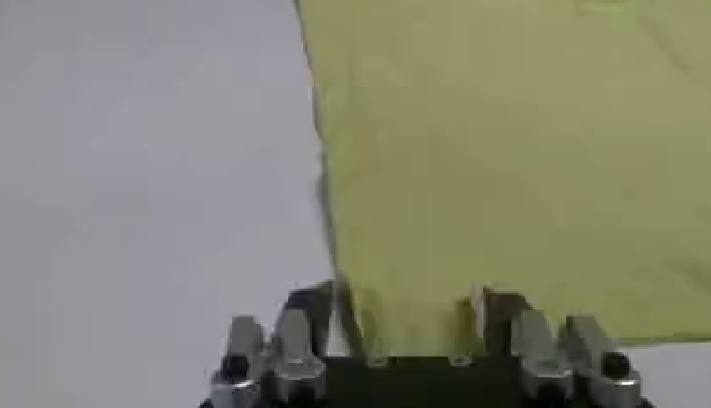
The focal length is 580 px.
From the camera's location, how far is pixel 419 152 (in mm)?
323

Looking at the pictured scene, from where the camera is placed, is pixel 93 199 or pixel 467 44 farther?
pixel 467 44

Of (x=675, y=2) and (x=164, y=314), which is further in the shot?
(x=675, y=2)

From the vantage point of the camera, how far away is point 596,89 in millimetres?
399

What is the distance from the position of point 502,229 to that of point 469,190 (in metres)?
0.031

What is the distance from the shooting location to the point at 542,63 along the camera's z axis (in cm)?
42.7

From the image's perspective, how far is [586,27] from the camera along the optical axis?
49.1cm

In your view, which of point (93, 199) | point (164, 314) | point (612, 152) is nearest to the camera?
point (164, 314)

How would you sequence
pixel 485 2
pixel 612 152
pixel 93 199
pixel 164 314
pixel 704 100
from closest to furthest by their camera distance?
pixel 164 314, pixel 93 199, pixel 612 152, pixel 704 100, pixel 485 2

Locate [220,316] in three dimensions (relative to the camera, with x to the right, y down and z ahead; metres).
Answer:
(-0.052, 0.043, 0.229)

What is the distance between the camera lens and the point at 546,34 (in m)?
0.475

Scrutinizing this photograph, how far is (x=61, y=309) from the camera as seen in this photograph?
227 millimetres

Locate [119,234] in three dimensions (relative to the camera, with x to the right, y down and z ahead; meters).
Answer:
(-0.105, 0.013, 0.260)

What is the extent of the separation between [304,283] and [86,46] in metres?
0.271

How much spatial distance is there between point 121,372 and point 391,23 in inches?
13.82

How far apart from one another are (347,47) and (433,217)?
195 mm

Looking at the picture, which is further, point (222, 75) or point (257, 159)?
point (222, 75)

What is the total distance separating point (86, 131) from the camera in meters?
0.321

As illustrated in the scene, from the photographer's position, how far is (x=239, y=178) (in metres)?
0.296

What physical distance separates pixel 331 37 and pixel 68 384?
1.021 feet

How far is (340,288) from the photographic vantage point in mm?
244

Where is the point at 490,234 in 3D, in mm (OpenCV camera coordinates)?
(65, 14, 274)

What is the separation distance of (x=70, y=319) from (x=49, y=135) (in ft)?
0.446
